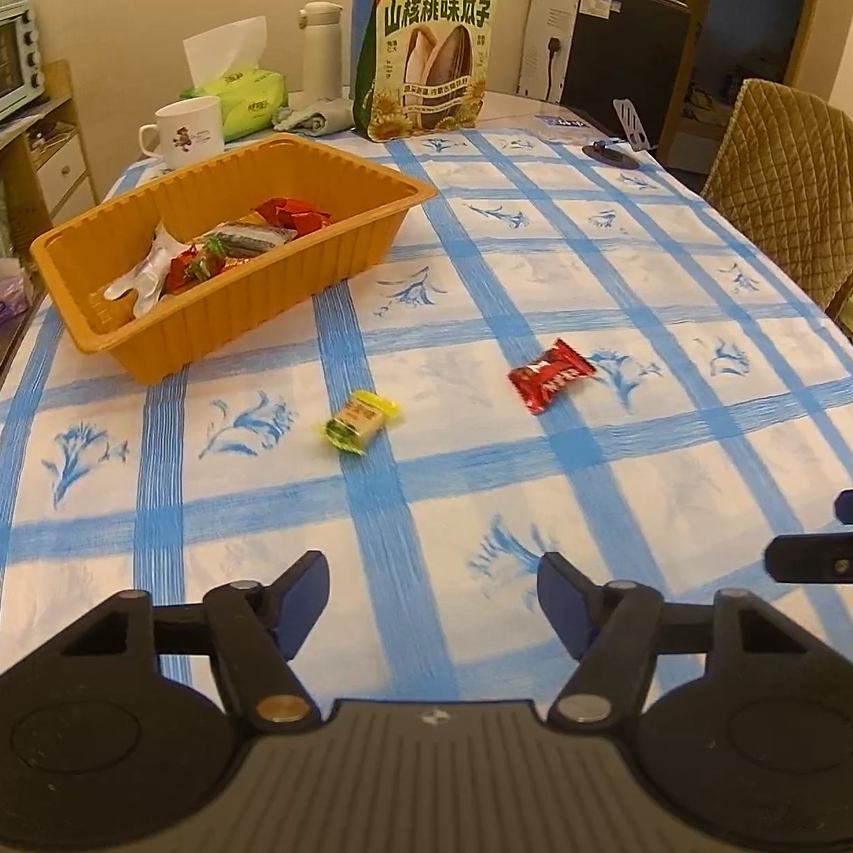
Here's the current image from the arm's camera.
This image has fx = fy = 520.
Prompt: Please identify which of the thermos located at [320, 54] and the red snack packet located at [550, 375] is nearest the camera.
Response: Pretty sure it's the red snack packet.

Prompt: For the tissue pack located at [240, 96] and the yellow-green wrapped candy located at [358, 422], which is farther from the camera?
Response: the tissue pack

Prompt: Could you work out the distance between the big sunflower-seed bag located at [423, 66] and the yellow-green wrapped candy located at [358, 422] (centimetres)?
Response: It's about 53 centimetres.

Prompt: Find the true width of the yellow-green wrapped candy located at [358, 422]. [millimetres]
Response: I'd estimate 25 millimetres.

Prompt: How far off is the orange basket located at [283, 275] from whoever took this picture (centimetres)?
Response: Its depth is about 32 centimetres.

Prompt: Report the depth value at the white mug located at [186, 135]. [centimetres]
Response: Estimated at 48 centimetres.

